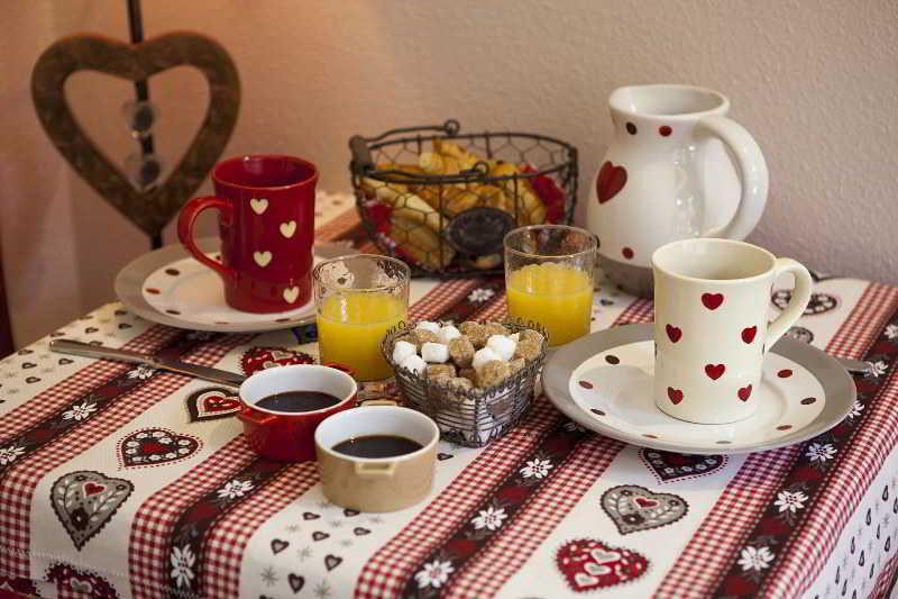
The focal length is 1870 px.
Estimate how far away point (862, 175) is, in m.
1.539
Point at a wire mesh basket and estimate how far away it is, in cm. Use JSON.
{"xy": [459, 192], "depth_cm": 150.8}
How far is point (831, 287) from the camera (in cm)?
151.0
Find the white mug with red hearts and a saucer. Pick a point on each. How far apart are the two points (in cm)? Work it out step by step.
White mug with red hearts: at (717, 326), depth ≈ 123.9 cm
Saucer: at (637, 419), depth ≈ 126.8 cm
Gap across the image ≈ 8.1 cm
Depth gap = 126.8 − 123.9 = 2.9 cm
Distance = √(gap across the image² + depth gap²) = √(8.1² + 2.9²) = 8.6 cm
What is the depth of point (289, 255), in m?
1.430
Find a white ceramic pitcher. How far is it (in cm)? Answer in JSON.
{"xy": [672, 179], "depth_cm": 143.8}
